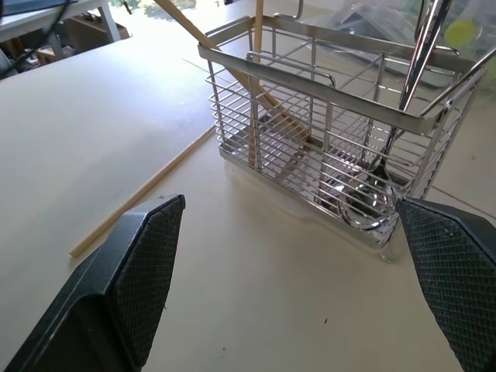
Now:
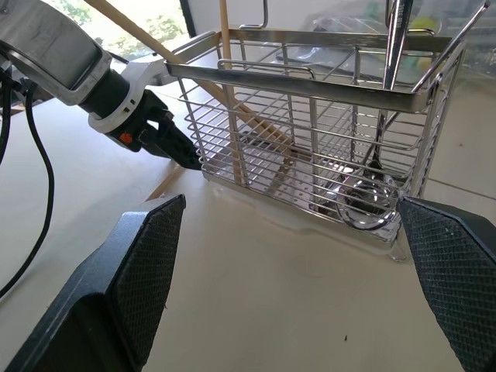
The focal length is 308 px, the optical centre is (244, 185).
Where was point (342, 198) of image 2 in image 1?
[344, 196]
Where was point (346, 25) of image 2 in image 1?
[384, 16]
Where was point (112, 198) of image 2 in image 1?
[132, 162]
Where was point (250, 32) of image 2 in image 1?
[283, 21]
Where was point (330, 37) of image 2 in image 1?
[359, 40]
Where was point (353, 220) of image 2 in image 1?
[350, 219]
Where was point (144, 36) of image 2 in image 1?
[181, 18]
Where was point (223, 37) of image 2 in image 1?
[256, 24]
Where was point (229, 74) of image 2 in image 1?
[256, 67]
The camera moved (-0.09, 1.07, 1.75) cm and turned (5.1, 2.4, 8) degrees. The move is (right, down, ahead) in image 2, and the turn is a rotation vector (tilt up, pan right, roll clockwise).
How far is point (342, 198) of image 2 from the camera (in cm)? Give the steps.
Match in image 1: (344, 196)
Lens distortion: small
Corrected for the turn = (344, 196) rotated by (-5.1, -2.4, -8) degrees = (333, 210)
Disparity in y = 210 − 198 = 12 px
Pixels from centre = 210 − 185 = 25 px
Depth = (focal length × move down − pixels from centre × move ahead) ÷ disparity = (308 × 1.07 − 25 × 1.75) ÷ 12 = (329.56 − 43.75) ÷ 12 = 285.81 ÷ 12 = 23.8 cm
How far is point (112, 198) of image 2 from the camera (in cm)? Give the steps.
Match in image 1: (132, 162)
Lens distortion: small
Corrected for the turn = (132, 162) rotated by (-5.1, -2.4, -8) degrees = (117, 206)
Disparity in y = 206 − 198 = 8 px, too small to triangulate
Estimated depth ≈ 35.5 cm
